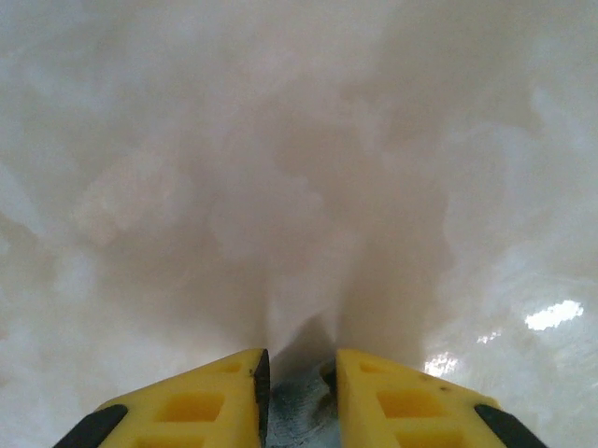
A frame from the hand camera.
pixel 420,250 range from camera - 8.5 cm.
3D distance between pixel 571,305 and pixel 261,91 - 8.6 cm.
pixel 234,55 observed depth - 7.7 cm.
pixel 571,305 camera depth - 8.4 cm.
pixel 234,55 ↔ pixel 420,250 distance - 5.9 cm.
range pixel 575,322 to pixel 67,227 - 12.7 cm.
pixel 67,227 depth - 9.5 cm.
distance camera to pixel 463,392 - 6.8 cm.
